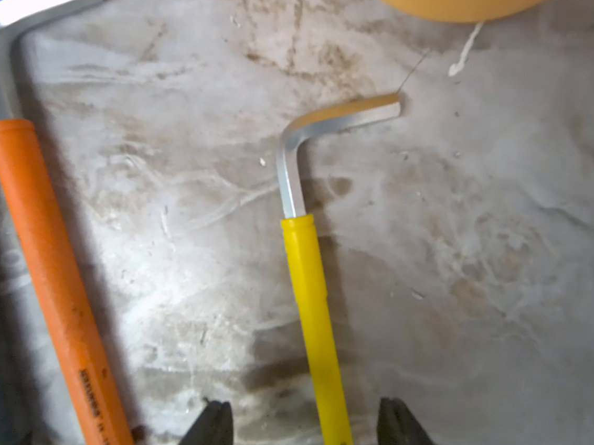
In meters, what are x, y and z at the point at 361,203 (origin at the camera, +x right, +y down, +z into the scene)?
(0.019, -0.005, 0.102)

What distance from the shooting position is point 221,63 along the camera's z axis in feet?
0.334

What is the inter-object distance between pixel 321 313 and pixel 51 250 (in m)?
0.079

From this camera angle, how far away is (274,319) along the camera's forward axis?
108 mm

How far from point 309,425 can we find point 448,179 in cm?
8.1

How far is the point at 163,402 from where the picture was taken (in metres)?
0.115

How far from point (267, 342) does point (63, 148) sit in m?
0.083

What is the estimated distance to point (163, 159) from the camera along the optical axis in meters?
0.106

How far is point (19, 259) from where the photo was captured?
0.115 m

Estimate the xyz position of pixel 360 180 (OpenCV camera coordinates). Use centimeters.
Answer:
(1.8, -1.1, 10.2)

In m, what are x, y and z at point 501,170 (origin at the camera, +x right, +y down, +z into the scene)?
(0.058, -0.014, 0.098)

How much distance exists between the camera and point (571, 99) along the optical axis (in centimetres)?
9.4

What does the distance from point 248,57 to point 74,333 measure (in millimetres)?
90

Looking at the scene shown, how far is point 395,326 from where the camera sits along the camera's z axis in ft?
0.345

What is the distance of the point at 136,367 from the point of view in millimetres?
114

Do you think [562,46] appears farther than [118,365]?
No

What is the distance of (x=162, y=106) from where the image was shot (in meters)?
0.105

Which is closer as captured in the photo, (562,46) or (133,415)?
(562,46)

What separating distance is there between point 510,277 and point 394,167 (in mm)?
45

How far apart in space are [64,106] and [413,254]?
112 millimetres
